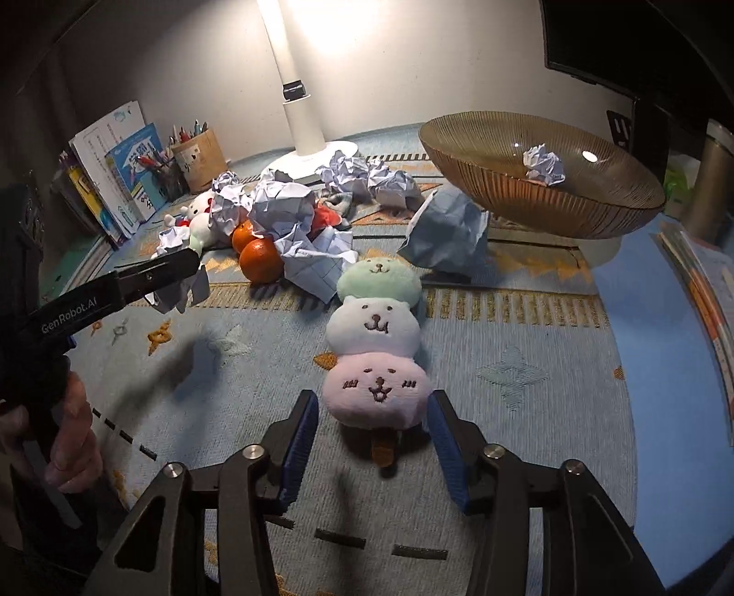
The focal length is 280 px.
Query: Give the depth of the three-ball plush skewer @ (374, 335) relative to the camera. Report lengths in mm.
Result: Roughly 145 mm
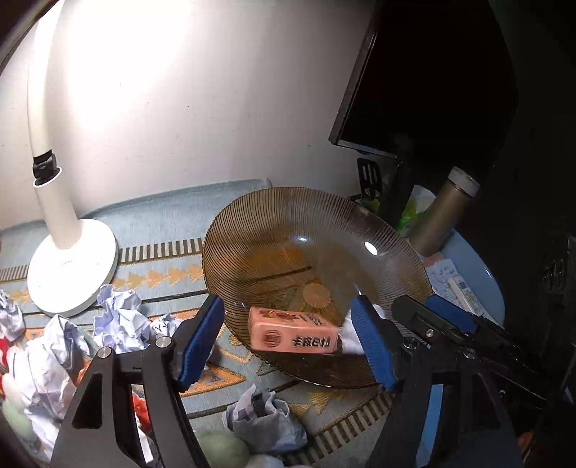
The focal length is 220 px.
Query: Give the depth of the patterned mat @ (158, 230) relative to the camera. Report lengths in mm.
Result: Roughly 278 mm
